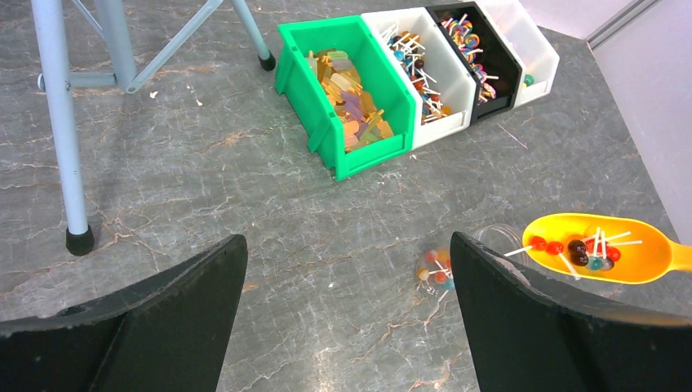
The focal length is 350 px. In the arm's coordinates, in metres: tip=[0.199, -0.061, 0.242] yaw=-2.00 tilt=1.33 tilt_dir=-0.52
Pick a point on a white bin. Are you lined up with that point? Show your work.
White bin: at (454, 86)
Spot straight below the gripper: (263, 309)
Error right in the picture ≈ 0.233 m
Error up in the picture ≈ 0.311 m
Picture right, in the arm's axes = (cos(yaw), sin(yaw)) = (cos(-2.00), sin(-2.00)) = (-0.416, -0.909)
Picture up, in the arm's axes = (-sin(yaw), cos(yaw)) = (0.909, -0.416)
Move = error right * picture right + error up * picture up = 0.233 * (-0.416, -0.909) + 0.311 * (0.909, -0.416) = (0.186, -0.341) m
Target = tip + move = (0.199, -0.061) + (0.186, -0.341) = (0.385, -0.402) m
Length of the move = sqrt(0.186^2 + (-0.341)^2) = 0.388 m
Lined up (within 0.02 m)? 0.388 >= 0.02, so no
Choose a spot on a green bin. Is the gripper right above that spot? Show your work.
Green bin: at (342, 33)
Spot straight below the gripper: (263, 309)
Error right in the picture ≈ 0.055 m
Error up in the picture ≈ 0.329 m
Picture right, in the arm's axes = (cos(yaw), sin(yaw)) = (cos(-2.00), sin(-2.00)) = (-0.416, -0.909)
Picture up, in the arm's axes = (-sin(yaw), cos(yaw)) = (0.909, -0.416)
Move = error right * picture right + error up * picture up = 0.055 * (-0.416, -0.909) + 0.329 * (0.909, -0.416) = (0.276, -0.187) m
Target = tip + move = (0.199, -0.061) + (0.276, -0.187) = (0.475, -0.248) m
Length of the move = sqrt(0.276^2 + (-0.187)^2) = 0.333 m
Lined up (within 0.02 m)? 0.333 >= 0.02, so no
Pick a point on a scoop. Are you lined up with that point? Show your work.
Scoop: at (659, 256)
Spot straight below the gripper: (263, 309)
Error right in the picture ≈ 0.315 m
Error up in the picture ≈ 0.034 m
Picture right, in the arm's axes = (cos(yaw), sin(yaw)) = (cos(-2.00), sin(-2.00)) = (-0.416, -0.909)
Picture up, in the arm's axes = (-sin(yaw), cos(yaw)) = (0.909, -0.416)
Move = error right * picture right + error up * picture up = 0.315 * (-0.416, -0.909) + 0.034 * (0.909, -0.416) = (-0.100, -0.300) m
Target = tip + move = (0.199, -0.061) + (-0.100, -0.300) = (0.099, -0.361) m
Length of the move = sqrt((-0.100)^2 + (-0.300)^2) = 0.316 m
Lined up (within 0.02 m)? 0.316 >= 0.02, so no
